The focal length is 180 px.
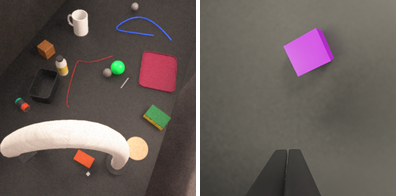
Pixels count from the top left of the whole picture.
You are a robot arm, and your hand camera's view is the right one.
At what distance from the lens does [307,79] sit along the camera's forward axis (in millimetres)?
117

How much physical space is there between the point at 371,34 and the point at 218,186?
0.174 m

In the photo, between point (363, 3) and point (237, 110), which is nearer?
point (363, 3)

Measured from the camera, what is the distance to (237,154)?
0.493 ft

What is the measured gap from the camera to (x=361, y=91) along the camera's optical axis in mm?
111

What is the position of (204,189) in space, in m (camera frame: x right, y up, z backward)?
(-0.089, -0.087, -0.174)

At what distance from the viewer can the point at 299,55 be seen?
95 millimetres

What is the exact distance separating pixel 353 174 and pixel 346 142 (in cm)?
2.5

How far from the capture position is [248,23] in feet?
0.385

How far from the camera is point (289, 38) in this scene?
11.3 centimetres

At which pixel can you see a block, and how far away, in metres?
(308, 52), 0.094 metres

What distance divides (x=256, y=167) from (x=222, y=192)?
0.165 feet

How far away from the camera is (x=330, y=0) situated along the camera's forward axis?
4.00 inches

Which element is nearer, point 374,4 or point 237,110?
point 374,4

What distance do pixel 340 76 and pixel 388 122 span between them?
0.040 meters

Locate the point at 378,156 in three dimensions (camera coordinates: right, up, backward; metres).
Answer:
(0.052, -0.038, -0.120)

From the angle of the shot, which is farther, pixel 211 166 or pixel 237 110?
pixel 211 166

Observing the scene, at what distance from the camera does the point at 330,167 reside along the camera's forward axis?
0.131 meters
